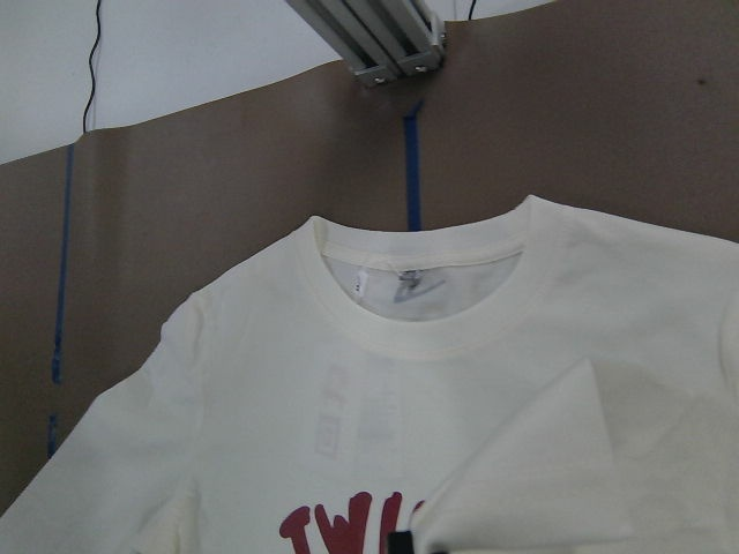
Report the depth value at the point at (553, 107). 36 centimetres
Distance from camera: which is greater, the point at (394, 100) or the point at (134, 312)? the point at (134, 312)
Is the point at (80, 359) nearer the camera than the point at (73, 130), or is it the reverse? the point at (80, 359)
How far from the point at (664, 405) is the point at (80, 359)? 51 centimetres
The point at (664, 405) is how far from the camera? 31 centimetres
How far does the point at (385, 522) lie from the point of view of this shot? 37 centimetres
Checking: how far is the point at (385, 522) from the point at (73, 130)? 67 centimetres
